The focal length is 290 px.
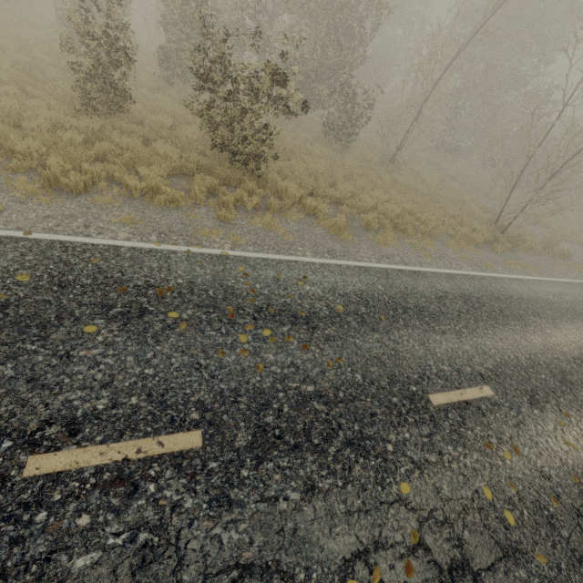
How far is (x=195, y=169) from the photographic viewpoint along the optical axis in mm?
8883

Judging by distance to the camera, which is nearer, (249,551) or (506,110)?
(249,551)

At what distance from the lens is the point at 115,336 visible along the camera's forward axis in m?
3.76

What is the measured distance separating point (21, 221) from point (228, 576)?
605 cm

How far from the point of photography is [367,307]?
5953 mm

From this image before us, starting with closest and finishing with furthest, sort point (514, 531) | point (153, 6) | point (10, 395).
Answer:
point (10, 395)
point (514, 531)
point (153, 6)

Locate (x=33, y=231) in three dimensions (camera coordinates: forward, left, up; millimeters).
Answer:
(4848, 4295, 992)

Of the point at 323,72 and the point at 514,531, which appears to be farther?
the point at 323,72

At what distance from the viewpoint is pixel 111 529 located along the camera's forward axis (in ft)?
8.10

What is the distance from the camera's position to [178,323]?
13.8 feet

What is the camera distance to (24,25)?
14.3 meters

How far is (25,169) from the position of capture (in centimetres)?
611

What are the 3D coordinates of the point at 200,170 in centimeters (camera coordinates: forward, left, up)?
(894, 278, 370)

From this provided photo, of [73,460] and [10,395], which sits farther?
[10,395]

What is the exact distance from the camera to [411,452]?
385 cm

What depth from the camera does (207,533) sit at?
264cm

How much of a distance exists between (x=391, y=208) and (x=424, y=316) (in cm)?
546

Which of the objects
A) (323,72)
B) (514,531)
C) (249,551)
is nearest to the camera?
(249,551)

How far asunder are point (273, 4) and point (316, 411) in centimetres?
2110

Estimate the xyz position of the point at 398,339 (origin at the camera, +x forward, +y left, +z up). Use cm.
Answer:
(547, -201, -90)

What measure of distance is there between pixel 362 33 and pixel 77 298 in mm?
17763

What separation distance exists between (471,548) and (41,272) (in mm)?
6475

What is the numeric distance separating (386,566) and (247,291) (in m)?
3.99
